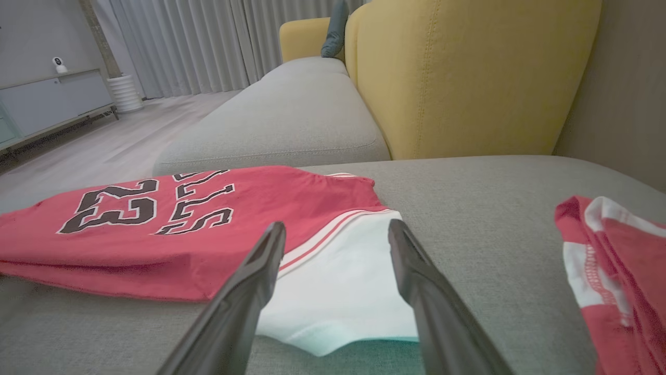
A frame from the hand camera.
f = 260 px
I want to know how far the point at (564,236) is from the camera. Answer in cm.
15.6 centimetres
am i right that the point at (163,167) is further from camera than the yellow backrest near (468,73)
Yes
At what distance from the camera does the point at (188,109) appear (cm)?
264.9 centimetres
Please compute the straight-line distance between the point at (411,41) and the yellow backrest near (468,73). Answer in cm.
11.2 centimetres
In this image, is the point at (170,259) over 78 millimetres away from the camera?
Yes
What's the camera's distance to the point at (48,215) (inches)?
9.5 inches
